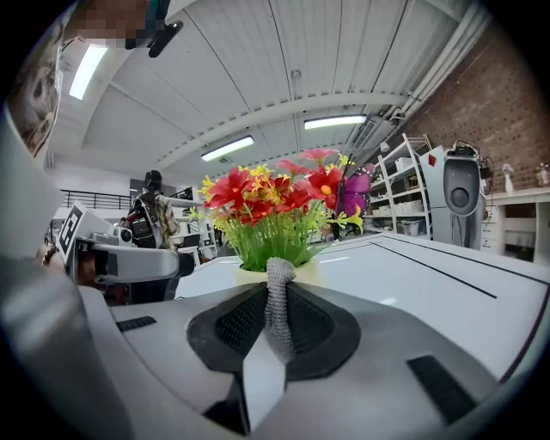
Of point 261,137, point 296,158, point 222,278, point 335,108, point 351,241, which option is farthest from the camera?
point 296,158

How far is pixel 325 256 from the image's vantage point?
38.9 centimetres

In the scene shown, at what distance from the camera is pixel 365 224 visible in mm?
4203

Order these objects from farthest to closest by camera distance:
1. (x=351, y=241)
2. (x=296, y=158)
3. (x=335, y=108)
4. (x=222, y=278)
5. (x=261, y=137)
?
(x=296, y=158) > (x=261, y=137) > (x=335, y=108) > (x=351, y=241) > (x=222, y=278)

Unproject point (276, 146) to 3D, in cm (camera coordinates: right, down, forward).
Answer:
(-1.9, -204.6, 339.1)

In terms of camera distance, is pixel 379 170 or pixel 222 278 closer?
pixel 222 278

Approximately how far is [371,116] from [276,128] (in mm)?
2290

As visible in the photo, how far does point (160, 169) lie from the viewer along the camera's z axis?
267.9 cm

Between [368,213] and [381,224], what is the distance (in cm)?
56.8

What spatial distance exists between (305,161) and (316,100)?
2953 mm

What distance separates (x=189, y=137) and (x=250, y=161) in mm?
2089

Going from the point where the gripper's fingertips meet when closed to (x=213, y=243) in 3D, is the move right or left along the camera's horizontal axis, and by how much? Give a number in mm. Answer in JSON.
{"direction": "left", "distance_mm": 2004}

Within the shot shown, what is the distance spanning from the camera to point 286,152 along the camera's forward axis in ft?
12.527

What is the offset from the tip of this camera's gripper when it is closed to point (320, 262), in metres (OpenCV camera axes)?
(0.132, 0.072, 0.240)

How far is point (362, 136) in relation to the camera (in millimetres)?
2759

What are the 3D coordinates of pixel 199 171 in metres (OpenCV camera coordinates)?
(-2.520, -1.545, 3.732)

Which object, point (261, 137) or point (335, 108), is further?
point (261, 137)

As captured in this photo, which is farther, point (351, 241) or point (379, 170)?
point (379, 170)

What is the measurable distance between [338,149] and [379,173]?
5.001 ft

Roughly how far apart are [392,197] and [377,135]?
170.4 cm

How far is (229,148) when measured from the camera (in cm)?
242.2

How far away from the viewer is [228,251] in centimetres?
161.3

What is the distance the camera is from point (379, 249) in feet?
1.027

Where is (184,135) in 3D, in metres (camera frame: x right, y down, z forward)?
(-1.924, -1.734, 2.074)

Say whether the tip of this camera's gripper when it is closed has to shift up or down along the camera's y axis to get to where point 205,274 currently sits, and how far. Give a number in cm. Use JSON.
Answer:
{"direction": "down", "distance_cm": 13.5}

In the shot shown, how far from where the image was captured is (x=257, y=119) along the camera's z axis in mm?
2026

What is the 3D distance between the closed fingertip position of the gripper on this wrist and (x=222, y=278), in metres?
0.309
